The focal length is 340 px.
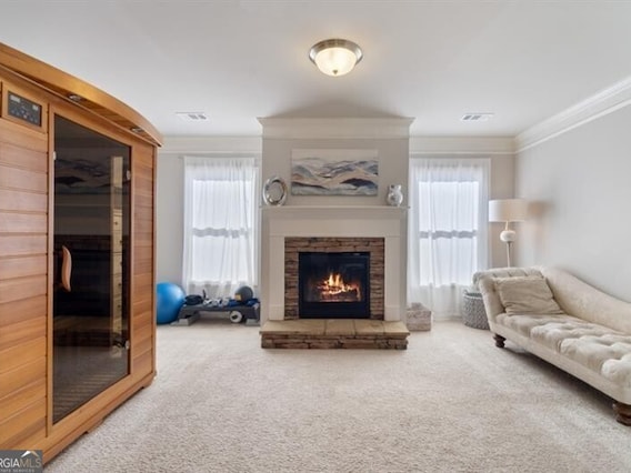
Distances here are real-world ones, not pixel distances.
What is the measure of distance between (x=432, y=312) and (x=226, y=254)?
3013 millimetres

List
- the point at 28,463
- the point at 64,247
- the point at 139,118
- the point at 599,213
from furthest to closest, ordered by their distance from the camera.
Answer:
1. the point at 599,213
2. the point at 139,118
3. the point at 64,247
4. the point at 28,463

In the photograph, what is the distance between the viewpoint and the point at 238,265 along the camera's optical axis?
490 centimetres

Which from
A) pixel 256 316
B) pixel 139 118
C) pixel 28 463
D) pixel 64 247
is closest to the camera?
pixel 28 463

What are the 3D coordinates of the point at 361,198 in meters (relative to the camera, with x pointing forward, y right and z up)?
(4.11, 0.56, 0.46)

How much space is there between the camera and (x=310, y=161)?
411cm

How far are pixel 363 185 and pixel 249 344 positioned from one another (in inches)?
88.0

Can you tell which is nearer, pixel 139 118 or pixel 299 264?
pixel 139 118

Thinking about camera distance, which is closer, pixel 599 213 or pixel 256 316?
pixel 599 213

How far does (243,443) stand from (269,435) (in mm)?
151

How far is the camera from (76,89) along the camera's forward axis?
71.6 inches

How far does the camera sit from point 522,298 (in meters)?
3.43

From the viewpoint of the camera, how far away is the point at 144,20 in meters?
2.22

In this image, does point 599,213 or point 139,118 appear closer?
point 139,118

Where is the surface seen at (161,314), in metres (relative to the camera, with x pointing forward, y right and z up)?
(4.55, -2.00, -1.02)

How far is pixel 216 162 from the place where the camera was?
4881 mm

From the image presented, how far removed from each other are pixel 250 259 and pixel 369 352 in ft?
7.28

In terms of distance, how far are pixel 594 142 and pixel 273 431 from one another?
156 inches

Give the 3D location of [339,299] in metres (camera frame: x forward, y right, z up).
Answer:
(4.10, 0.29, -0.76)

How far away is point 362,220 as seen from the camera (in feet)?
13.3

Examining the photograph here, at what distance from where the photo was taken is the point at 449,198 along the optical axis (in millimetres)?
4767

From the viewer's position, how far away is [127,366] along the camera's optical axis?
8.17ft

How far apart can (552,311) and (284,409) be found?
2.84 meters
